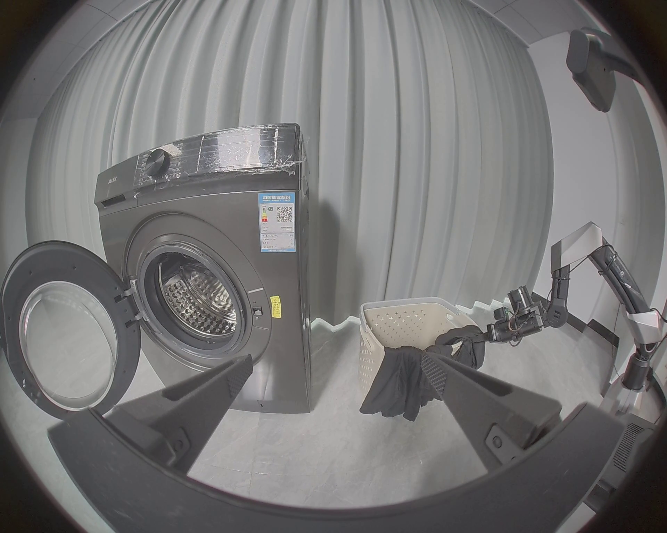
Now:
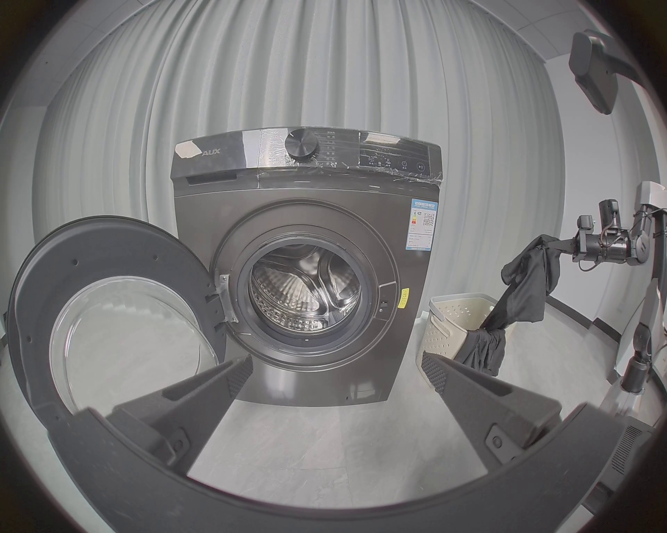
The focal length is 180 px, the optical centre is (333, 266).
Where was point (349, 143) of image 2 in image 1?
[193, 150]
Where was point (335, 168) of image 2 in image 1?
[180, 178]
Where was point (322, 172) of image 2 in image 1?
[172, 184]
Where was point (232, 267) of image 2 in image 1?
[135, 273]
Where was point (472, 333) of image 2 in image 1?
[392, 351]
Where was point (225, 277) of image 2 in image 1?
[133, 282]
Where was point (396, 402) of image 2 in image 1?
[322, 415]
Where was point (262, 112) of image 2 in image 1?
[204, 119]
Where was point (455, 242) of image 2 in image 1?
[413, 239]
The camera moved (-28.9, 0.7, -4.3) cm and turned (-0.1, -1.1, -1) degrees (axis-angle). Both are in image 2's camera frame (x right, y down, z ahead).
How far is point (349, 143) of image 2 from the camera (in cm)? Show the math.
In image 1: (193, 150)
Lens distortion: too large to triangulate
Depth ≈ 30.1 cm
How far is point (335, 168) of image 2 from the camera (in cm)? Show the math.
In image 1: (180, 178)
Lens distortion: too large to triangulate
Depth ≈ 30.9 cm
